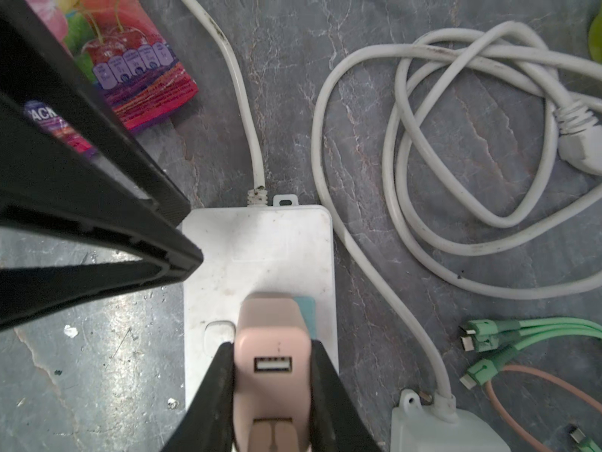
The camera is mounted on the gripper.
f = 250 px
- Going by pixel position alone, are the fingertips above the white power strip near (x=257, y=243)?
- no
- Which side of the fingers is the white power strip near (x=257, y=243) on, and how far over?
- left 0.009 m
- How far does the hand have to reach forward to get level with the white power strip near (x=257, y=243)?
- about 0.049 m
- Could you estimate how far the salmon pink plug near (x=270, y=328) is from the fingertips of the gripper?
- about 0.021 m
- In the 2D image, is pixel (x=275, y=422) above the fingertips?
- no
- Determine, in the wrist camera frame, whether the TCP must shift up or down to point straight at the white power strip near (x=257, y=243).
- up
